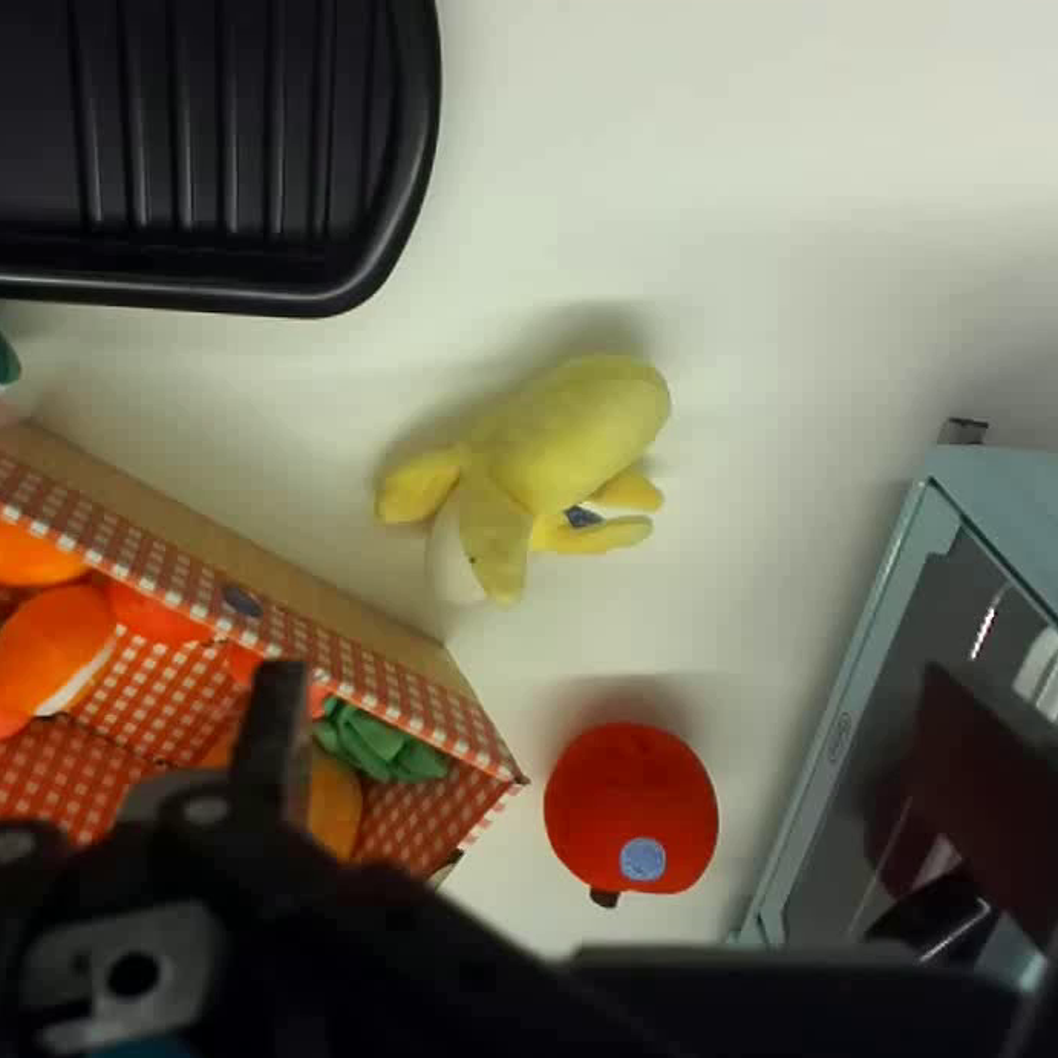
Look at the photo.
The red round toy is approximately eighty millimetres in width.
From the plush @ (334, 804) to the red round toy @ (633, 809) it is one hundred thirty-four millimetres.
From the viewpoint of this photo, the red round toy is five hundred two millimetres away.
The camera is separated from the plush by five hundred four millimetres.
